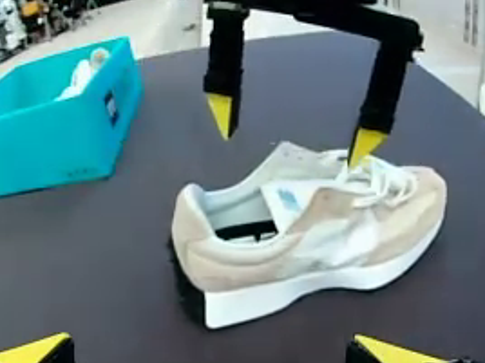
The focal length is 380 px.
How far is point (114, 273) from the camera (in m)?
0.407
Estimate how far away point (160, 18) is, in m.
5.484
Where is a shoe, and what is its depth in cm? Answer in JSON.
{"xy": [312, 224], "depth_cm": 28.6}
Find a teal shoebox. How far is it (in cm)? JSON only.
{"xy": [19, 141], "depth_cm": 52.4}
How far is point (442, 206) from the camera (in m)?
0.323
